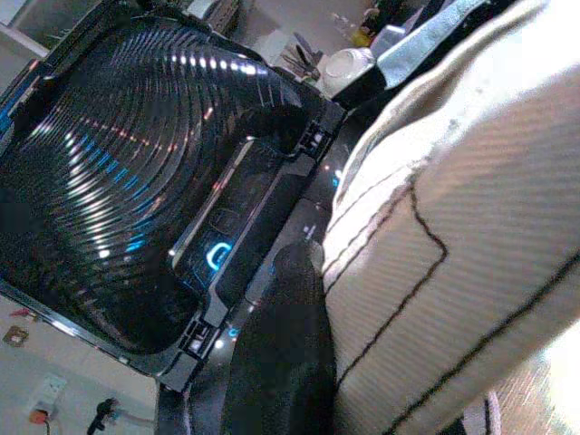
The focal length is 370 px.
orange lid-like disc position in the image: Not visible
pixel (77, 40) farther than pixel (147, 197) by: 8.3cm
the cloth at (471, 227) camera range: 6.4cm
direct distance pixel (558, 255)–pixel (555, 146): 1.9cm
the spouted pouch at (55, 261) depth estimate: Spouted pouch not visible
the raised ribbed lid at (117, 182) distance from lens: 45.7cm
